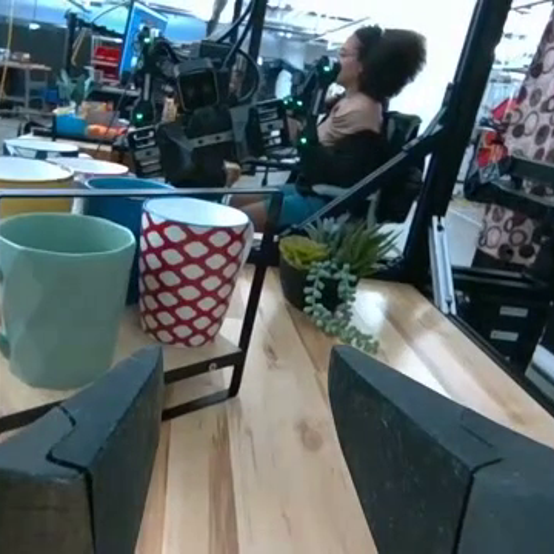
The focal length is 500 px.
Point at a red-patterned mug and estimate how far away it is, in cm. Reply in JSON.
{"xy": [196, 231], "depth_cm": 35.0}
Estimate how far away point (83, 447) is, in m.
0.063
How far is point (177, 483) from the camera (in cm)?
32.2
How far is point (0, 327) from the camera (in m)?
0.312
